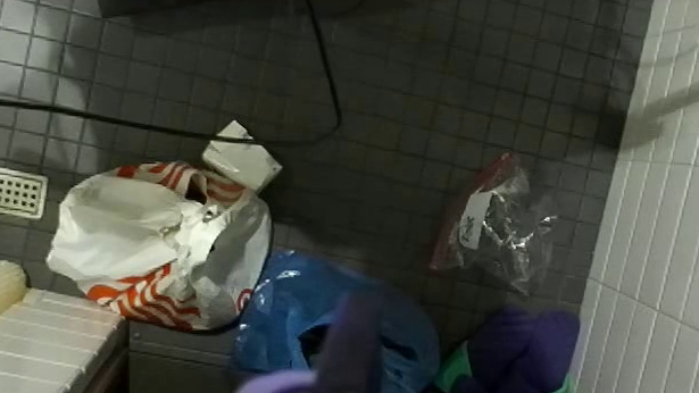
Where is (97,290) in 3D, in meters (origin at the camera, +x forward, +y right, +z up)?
(1.408, -0.402, -0.153)

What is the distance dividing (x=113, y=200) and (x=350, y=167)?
15.59 inches

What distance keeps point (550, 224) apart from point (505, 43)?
1.098 feet

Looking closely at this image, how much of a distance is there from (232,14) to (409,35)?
0.30 meters

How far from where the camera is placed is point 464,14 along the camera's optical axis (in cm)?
147.5

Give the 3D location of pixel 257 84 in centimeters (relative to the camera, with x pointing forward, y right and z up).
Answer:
(145.1, -15.1, 18.8)

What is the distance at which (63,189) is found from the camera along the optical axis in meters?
1.44

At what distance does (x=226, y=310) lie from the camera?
1377 mm

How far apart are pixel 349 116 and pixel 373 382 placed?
1.35 metres

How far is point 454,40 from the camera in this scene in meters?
1.48

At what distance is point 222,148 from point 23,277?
0.37 metres

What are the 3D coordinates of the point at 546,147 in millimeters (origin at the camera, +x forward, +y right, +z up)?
(1506, 362, 92)

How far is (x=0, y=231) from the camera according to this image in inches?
56.85

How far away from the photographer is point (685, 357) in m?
1.13

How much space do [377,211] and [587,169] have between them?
39.9cm

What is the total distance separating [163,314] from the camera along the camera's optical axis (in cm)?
135.7

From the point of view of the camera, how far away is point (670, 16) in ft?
4.72

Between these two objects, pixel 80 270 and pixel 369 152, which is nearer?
pixel 80 270

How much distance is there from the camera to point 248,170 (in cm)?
142.2

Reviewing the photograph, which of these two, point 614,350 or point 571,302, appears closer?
point 614,350

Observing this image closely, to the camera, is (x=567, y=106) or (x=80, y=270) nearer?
(x=80, y=270)
